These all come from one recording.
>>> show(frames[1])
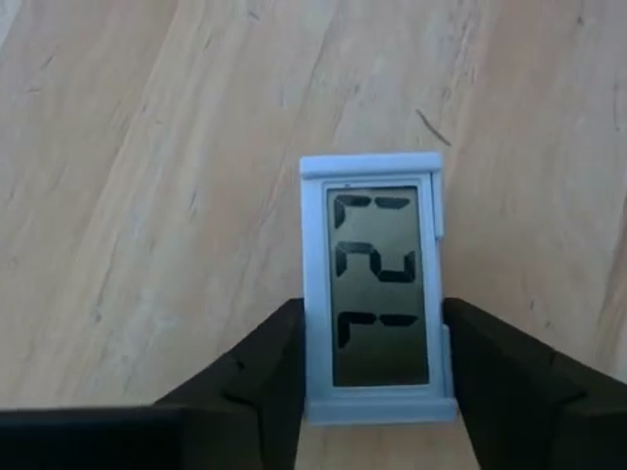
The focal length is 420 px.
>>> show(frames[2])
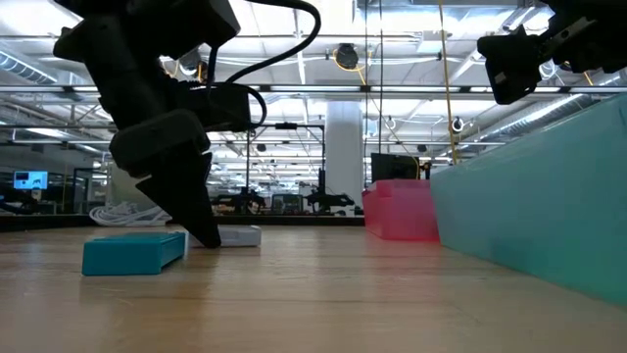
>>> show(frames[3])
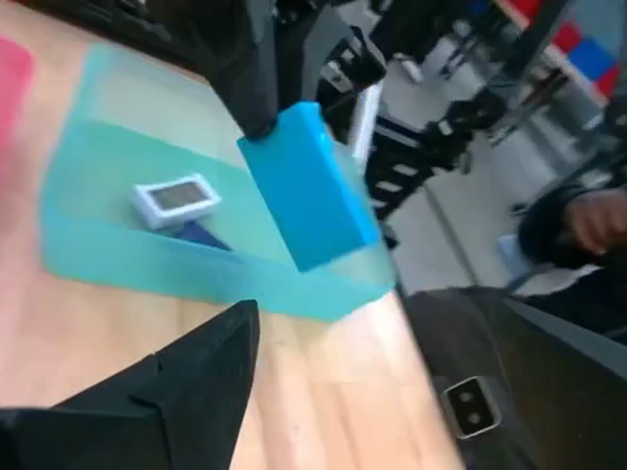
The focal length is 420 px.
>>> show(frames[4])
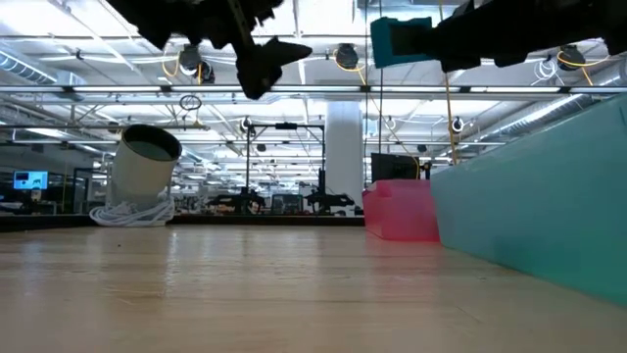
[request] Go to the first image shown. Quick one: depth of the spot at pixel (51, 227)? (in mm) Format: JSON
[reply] {"estimate_mm": 115}
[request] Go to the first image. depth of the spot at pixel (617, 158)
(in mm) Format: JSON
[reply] {"estimate_mm": 103}
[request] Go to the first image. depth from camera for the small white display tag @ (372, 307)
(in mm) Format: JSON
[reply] {"estimate_mm": 92}
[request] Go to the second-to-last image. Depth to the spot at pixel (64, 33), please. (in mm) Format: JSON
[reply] {"estimate_mm": 417}
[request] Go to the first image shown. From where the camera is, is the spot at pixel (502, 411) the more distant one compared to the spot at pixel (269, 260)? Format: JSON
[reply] {"estimate": false}
